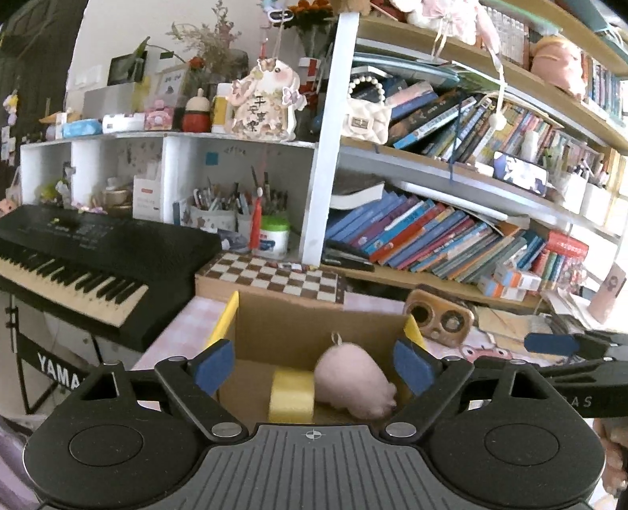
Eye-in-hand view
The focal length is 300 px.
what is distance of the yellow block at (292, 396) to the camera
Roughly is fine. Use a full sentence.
The z-distance from the camera to the yellow block at (292, 396) is 10 inches.
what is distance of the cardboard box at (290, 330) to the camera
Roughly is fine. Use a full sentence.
The z-distance from the camera to the cardboard box at (290, 330) is 15 inches.
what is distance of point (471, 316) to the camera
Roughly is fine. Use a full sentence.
The z-distance from the camera to point (471, 316) is 19 inches.
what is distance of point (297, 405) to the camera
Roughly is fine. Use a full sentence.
The z-distance from the camera to point (297, 405) is 10 inches.
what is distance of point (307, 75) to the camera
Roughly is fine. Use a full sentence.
The z-distance from the camera to point (307, 75) is 24 inches.
